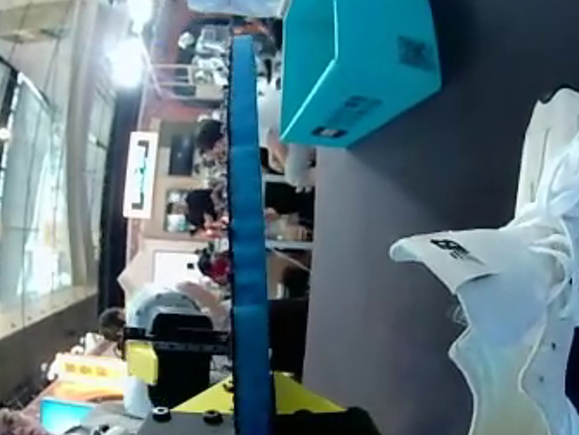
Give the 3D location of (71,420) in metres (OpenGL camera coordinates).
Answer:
(-0.935, -0.877, -1.199)

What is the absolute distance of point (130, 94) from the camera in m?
6.089

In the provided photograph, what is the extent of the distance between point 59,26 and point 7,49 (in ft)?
3.229

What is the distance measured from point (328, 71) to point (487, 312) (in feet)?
1.133

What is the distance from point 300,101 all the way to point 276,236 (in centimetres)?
216.0

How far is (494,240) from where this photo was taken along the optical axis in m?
0.158

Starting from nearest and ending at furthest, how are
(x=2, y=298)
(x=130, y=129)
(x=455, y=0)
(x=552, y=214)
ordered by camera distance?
(x=552, y=214) < (x=455, y=0) < (x=2, y=298) < (x=130, y=129)

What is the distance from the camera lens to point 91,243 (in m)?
6.317

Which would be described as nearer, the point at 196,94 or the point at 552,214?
the point at 552,214

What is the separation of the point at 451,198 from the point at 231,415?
0.378m

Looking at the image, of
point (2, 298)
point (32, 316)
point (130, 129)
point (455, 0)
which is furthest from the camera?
point (130, 129)

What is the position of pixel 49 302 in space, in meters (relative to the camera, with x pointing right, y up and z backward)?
(-4.384, -1.515, -5.515)

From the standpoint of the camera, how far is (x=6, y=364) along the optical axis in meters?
4.004

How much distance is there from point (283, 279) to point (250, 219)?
282.1 cm

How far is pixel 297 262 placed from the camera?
2.830m

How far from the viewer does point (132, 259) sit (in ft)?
21.563

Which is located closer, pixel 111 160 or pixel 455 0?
pixel 455 0

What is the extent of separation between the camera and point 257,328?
0.073 meters

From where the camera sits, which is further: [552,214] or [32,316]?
[32,316]

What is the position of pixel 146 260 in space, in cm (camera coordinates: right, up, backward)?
(-265.7, -79.2, -640.4)

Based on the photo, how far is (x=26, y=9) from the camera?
4.169m

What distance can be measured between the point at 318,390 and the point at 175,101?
6414 millimetres

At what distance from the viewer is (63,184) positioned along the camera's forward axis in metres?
5.728
